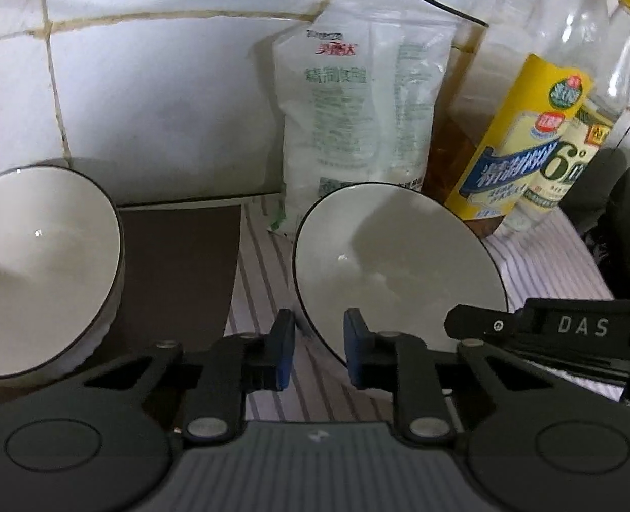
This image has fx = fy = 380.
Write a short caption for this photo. Gripper reaching for a white bowl
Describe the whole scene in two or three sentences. A black gripper reaches toward a white bowl with a dark rim, which rests on a striped surface. Another similar bowl is on the left, partly out of view. Behind them are a white plastic bag with printed text, some bottles with yellow labels, and a wall of pale tiles.
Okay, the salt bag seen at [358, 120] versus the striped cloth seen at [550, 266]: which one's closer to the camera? The salt bag.
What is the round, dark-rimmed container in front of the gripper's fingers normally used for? It is normally used for holding or serving food.
